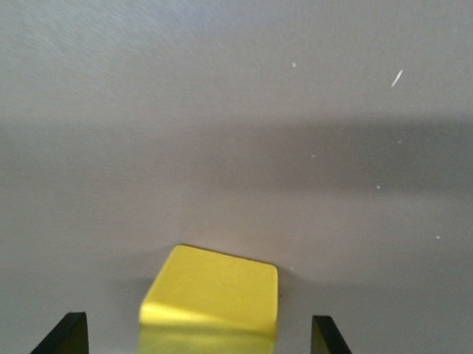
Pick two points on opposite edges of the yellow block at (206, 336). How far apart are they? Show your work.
Actual size ≈ 4.8 cm
Endpoints: (139, 322), (272, 351)
Size in pixels = √((272 - 139)² + (351 - 322)²) = 136 px
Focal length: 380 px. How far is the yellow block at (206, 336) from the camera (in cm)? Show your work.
Distance from the camera = focal length · actual size / size in pixels = 380 · 4.8 / 136 = 13.4 cm
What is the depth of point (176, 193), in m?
0.171
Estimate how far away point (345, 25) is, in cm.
14.3
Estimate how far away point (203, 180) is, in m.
0.168
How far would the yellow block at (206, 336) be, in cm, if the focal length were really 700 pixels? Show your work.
Distance from the camera = focal length · actual size / size in pixels = 700 · 4.8 / 136 = 24.7 cm
